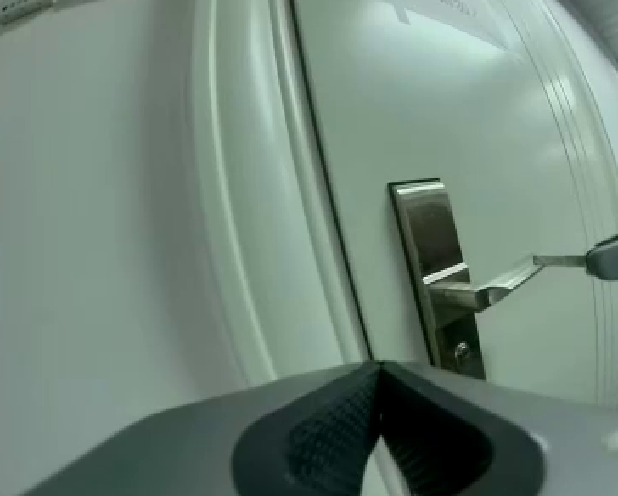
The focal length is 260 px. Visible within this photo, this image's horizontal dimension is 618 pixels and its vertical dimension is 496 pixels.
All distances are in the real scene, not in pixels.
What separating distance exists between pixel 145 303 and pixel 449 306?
264 millimetres

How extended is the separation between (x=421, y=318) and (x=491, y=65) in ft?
1.440

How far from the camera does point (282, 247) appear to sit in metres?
0.204

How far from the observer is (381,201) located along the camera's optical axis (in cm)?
23.4

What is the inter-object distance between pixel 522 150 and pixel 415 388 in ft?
1.402

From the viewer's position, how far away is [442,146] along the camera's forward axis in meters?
0.258

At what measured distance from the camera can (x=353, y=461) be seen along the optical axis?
0.085m

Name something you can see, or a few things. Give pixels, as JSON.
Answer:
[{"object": "key", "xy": [562, 259]}]

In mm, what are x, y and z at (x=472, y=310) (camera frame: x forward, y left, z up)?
(194, -143, -58)

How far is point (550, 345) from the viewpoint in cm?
28.4

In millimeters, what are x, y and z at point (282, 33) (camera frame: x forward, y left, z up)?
(226, 40, 220)

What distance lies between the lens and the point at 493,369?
0.821 ft

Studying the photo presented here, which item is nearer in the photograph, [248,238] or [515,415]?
[515,415]

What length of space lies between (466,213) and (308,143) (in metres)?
0.194

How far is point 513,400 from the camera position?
5.5 centimetres

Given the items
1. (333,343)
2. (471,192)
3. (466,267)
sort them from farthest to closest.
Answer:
(471,192) > (466,267) > (333,343)

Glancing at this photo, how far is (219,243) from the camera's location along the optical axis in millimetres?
184

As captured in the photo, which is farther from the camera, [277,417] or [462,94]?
[462,94]
